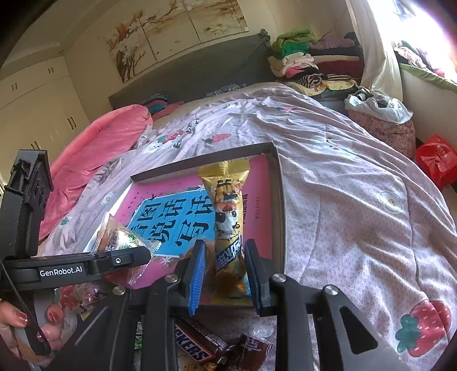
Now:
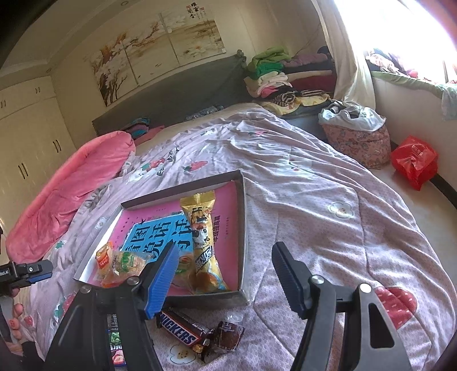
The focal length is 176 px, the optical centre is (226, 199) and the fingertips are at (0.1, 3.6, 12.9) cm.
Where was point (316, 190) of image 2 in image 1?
[363, 174]
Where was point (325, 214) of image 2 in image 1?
[374, 204]
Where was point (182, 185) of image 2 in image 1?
[203, 156]
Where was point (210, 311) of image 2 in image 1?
[228, 319]
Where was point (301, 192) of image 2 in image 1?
[345, 174]
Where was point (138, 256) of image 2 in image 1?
[143, 238]
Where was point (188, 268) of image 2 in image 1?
[206, 263]
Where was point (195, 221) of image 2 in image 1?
[221, 199]
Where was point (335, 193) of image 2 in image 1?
[383, 180]
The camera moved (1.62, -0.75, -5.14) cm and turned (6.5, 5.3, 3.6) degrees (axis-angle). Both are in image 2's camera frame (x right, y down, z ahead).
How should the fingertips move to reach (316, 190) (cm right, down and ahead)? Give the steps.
In image 1: (363, 174)
Lens distortion: too large to triangulate
Depth by eye ≈ 23.4 cm
Right of the camera ≈ 13.3 cm
Down from the camera ≈ -1.3 cm
From the fingertips = (right, down, depth) - fingertips = (13.3, -1.3, 23.4) - (0.1, 3.6, 12.9) = (13.2, -4.9, 10.5) cm
Between the fingers? no
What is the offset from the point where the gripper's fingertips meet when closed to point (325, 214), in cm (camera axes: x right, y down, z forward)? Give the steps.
In image 1: (374, 204)
Lens distortion: too large to triangulate
Depth by eye ≈ 20.0 cm
Right of the camera ≈ 12.8 cm
Down from the camera ≈ 1.9 cm
From the fingertips = (right, down, depth) - fingertips = (12.8, 1.9, 20.0) - (0.1, 3.6, 12.9) = (12.7, -1.7, 7.1) cm
Between the fingers? no
